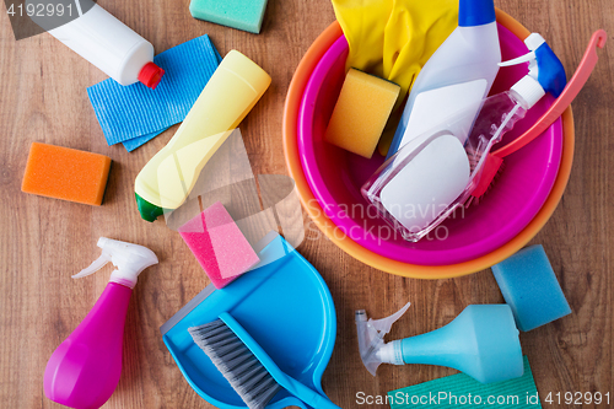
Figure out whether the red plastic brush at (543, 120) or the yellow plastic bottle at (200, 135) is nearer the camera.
The red plastic brush
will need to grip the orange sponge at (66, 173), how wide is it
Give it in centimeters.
6.2 cm
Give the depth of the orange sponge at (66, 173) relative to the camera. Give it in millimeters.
580 mm
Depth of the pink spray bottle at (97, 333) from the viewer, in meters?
0.562 m
